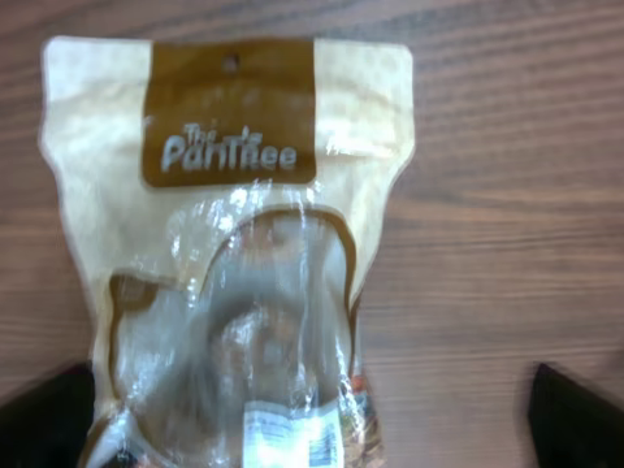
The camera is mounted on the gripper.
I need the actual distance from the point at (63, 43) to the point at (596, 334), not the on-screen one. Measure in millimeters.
296

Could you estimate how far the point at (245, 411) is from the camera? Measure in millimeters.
193

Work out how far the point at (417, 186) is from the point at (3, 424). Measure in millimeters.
177

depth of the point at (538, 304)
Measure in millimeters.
222

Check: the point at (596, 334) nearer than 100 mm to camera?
No.

